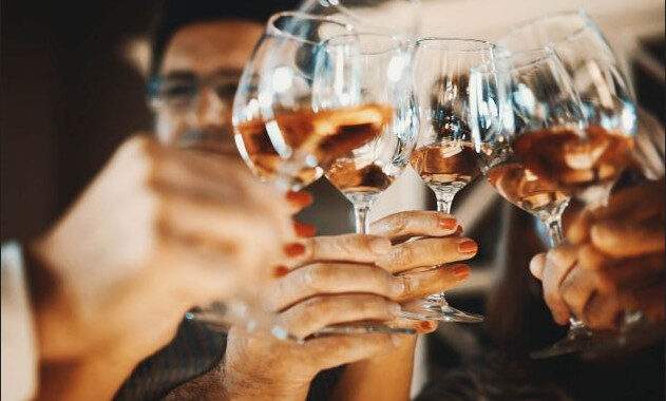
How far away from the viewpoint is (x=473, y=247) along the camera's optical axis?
0.55m

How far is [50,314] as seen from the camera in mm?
412

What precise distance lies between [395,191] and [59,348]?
0.83m

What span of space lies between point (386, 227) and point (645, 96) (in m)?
0.54

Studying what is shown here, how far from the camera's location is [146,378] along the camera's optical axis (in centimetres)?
81

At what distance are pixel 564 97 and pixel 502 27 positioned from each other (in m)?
0.78

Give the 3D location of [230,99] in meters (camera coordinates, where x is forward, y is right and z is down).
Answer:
(0.51, -0.08, -0.08)

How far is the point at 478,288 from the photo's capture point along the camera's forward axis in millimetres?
1104

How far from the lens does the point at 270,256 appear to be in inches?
16.4

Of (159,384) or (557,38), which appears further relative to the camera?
(159,384)

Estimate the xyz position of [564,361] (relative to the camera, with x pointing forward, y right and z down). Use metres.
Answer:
(1.06, 0.39, 0.27)

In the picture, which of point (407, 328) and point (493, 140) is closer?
point (407, 328)

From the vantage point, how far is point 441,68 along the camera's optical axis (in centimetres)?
54

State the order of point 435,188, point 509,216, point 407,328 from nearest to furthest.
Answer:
point 407,328 < point 435,188 < point 509,216

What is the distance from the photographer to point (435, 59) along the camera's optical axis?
550 mm

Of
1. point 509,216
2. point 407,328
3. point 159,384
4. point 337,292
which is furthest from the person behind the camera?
point 509,216

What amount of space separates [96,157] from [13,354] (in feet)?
1.04

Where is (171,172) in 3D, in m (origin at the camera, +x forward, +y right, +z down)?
(0.37, -0.10, -0.02)

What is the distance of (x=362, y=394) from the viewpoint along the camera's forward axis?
729mm

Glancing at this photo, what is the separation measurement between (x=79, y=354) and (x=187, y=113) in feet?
0.68

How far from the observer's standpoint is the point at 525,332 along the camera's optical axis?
1.10 meters

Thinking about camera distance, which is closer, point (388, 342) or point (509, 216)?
point (388, 342)

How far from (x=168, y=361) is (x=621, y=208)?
0.65 m
